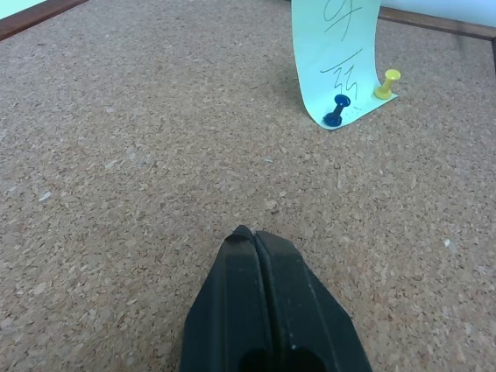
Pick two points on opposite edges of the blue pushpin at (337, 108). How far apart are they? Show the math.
True size ≈ 1.4 cm
Endpoints: (329, 126), (344, 94)
Apparent size = √((344 − 329)² + (126 − 94)²) = 35 px
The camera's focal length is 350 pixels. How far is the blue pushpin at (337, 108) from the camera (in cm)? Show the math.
Distance = focal length × true size ÷ apparent size = 350 × 1.4 ÷ 35 = 14.0 cm
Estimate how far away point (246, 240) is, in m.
0.098
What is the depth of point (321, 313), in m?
0.066
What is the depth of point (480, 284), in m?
0.104
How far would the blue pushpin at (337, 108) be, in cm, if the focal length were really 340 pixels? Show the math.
Distance = focal length × true size ÷ apparent size = 340 × 1.4 ÷ 35 = 13.6 cm
